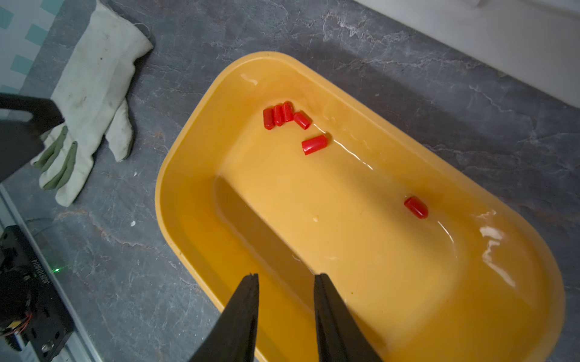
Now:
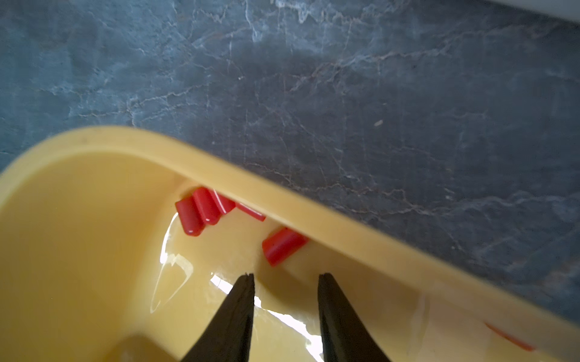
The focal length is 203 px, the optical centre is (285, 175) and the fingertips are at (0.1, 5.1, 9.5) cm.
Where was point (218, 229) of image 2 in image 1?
[280, 129]
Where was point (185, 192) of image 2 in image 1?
[269, 107]
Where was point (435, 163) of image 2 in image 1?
[401, 121]
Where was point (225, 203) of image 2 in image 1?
[288, 116]
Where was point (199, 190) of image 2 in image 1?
[277, 106]
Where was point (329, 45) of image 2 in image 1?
[361, 50]
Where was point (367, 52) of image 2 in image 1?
[380, 58]
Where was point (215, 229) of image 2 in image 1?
[279, 129]
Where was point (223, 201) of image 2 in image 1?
[287, 115]
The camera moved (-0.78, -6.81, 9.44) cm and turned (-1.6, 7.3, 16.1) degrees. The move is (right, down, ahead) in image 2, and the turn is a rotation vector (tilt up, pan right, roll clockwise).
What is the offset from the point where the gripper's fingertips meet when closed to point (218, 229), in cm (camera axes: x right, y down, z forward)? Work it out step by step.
Same point in image 1: (280, 129)
Lens distortion: small, but non-square pixels can throw off triangulation
Depth by eye ≈ 10.9 cm
Right of the camera ≈ -3.6 cm
Down from the camera ≈ 2.7 cm
From the fingertips = (right, down, depth) − fingertips = (-3.6, 2.7, 10.9) − (0.1, 5.1, 9.5) = (-3.7, -2.4, 1.4) cm
Between the fingers? no
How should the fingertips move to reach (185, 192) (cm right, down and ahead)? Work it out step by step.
Same point in image 1: (269, 107)
Lens distortion: small, but non-square pixels can throw off triangulation
Depth by eye ≈ 10.6 cm
Right of the camera = (x − centre x) × depth / focal length = (185 − 285) × 10.6 / 203 = -5.2 cm
Down from the camera = (y − centre y) × depth / focal length = (192 − 175) × 10.6 / 203 = 0.9 cm
From the fingertips = (right, down, depth) − fingertips = (-5.2, 0.9, 10.6) − (0.1, 5.1, 9.5) = (-5.3, -4.2, 1.1) cm
Between the fingers? no
